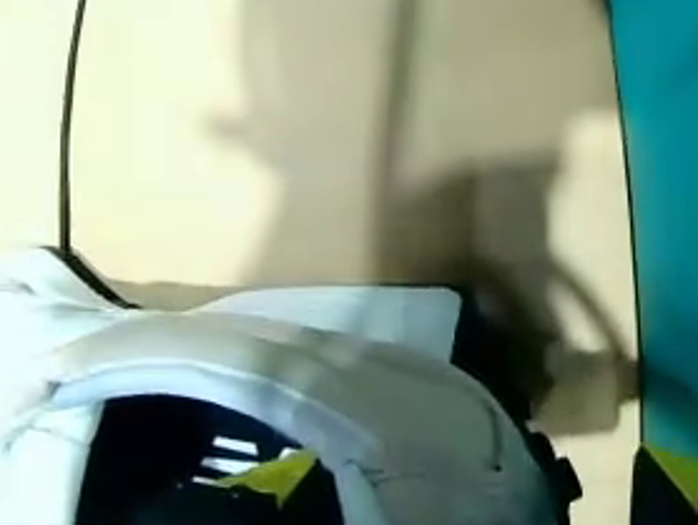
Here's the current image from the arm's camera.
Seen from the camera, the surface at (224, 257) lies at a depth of 18.0 cm.
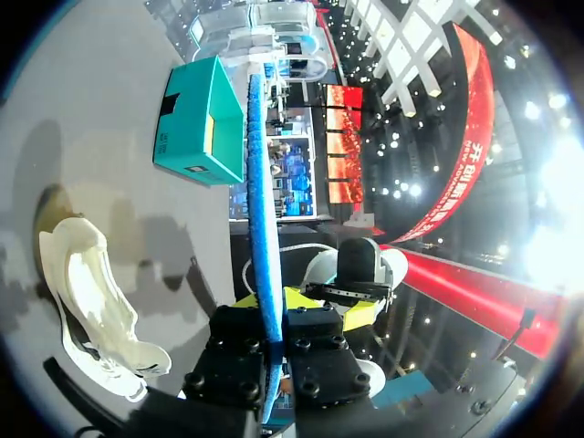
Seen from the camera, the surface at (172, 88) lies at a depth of 35.5 cm.
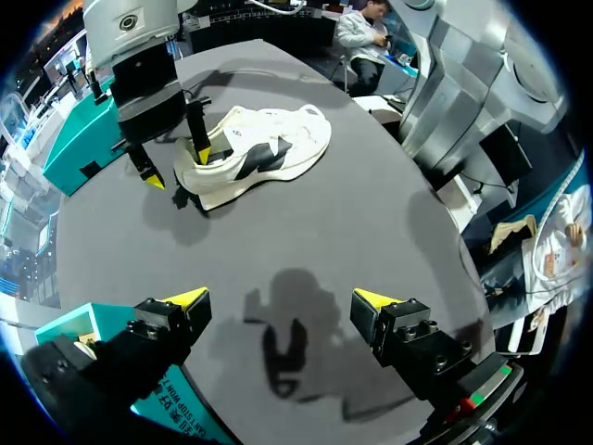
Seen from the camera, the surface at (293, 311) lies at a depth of 26.4 cm.
